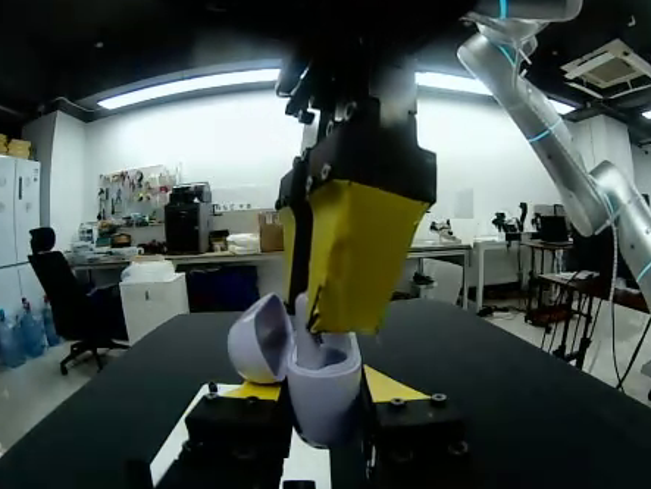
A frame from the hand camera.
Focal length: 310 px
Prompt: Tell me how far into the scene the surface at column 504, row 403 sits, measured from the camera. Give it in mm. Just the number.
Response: 276

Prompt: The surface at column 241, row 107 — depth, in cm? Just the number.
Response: 306.0

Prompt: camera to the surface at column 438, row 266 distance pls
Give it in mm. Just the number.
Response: 2910

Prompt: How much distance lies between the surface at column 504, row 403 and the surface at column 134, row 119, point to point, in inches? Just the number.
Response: 159.9

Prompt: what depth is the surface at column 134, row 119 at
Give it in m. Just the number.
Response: 2.997

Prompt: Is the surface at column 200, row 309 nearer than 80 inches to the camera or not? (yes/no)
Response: No.

